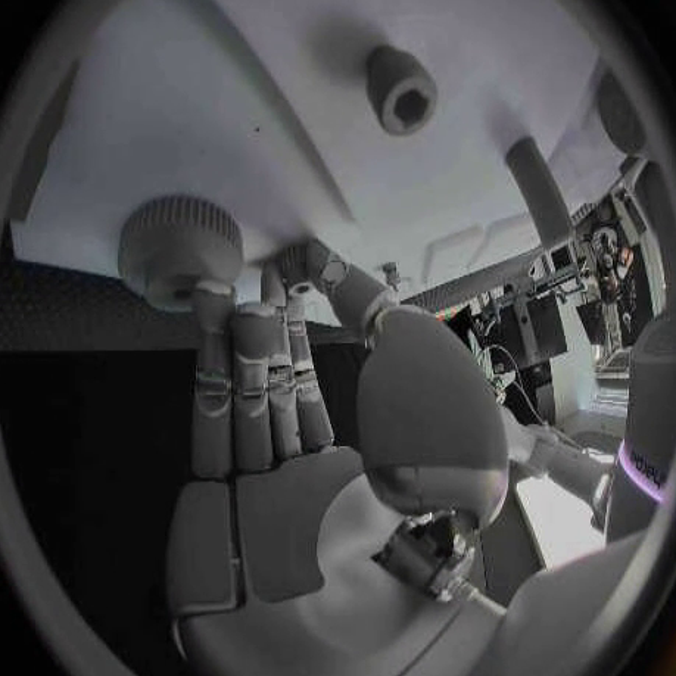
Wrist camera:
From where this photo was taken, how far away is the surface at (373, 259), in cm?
16cm
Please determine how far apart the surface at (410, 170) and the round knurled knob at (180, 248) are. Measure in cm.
9cm
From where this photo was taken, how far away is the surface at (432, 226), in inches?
5in
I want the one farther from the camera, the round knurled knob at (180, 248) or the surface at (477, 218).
the surface at (477, 218)
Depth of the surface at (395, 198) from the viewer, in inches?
3in
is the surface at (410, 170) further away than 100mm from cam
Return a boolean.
false
